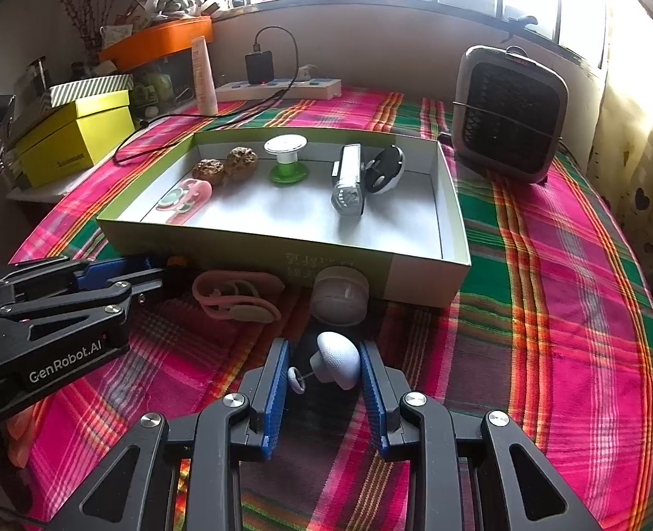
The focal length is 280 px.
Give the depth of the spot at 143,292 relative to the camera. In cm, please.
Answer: About 11.6 centimeters
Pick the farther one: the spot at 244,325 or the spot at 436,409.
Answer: The spot at 244,325
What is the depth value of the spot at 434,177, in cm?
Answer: About 21.3 centimeters
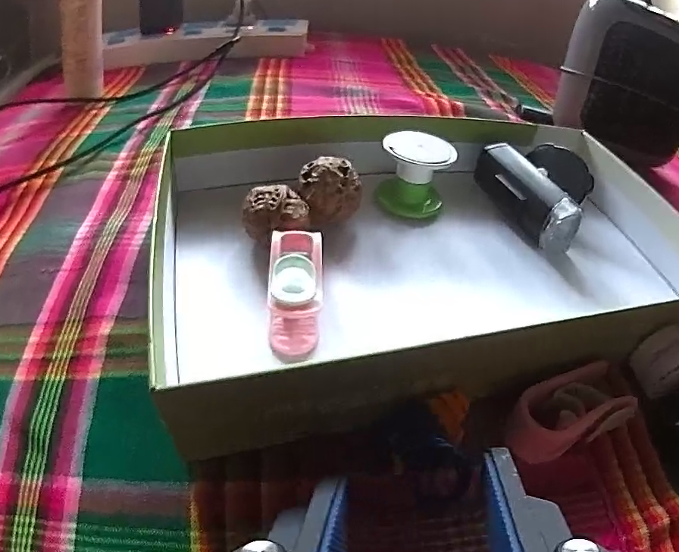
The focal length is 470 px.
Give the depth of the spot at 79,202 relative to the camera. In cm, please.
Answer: About 22.0 centimeters
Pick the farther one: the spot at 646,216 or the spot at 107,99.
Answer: The spot at 107,99
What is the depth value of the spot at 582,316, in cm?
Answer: About 12.7 centimeters
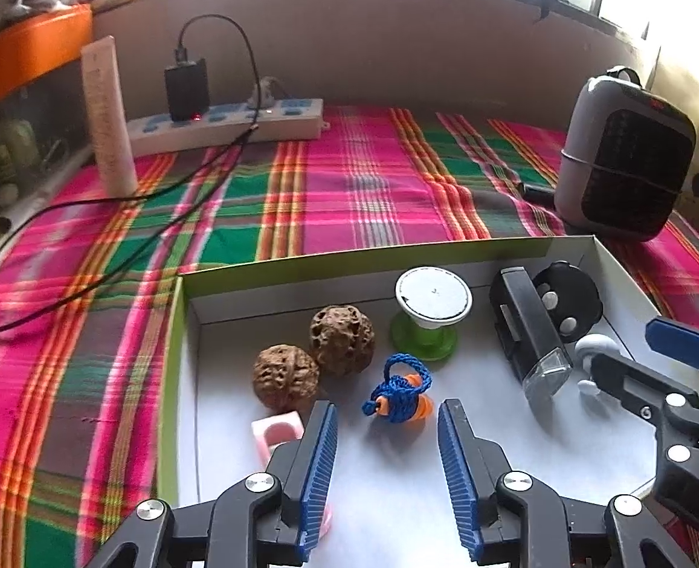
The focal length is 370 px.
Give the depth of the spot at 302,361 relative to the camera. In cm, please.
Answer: About 14.6 centimeters
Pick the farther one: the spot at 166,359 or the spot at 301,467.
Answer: The spot at 166,359
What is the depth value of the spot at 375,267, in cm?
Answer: About 18.2 centimeters
